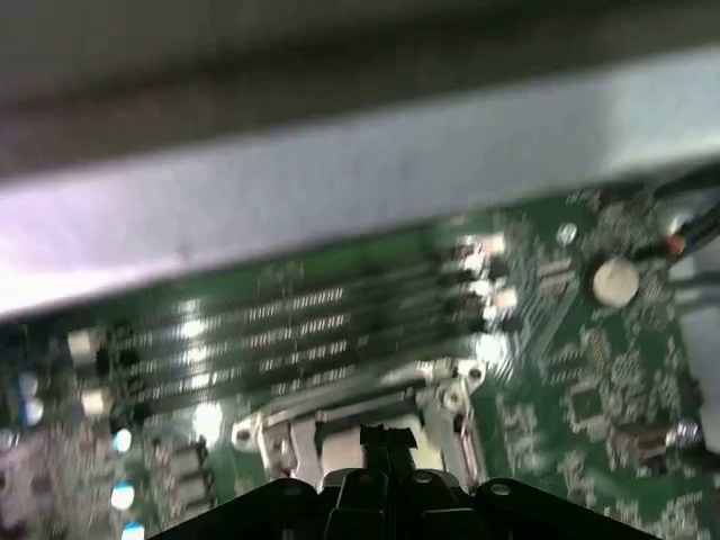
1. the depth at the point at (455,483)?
11.2 cm
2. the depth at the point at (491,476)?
18.4 cm
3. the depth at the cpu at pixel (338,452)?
16.9 cm
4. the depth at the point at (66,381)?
16.5 cm
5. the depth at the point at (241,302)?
17.2 cm
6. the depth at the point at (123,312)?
16.6 cm
